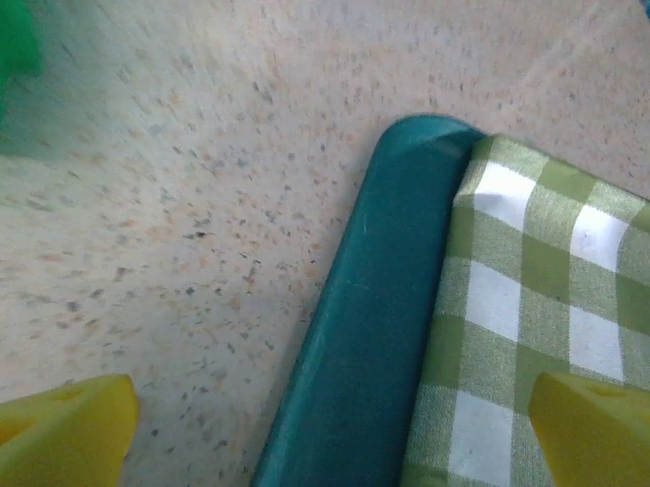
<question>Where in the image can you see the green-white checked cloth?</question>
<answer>(x=528, y=304)</answer>
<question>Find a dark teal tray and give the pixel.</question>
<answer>(x=376, y=325)</answer>
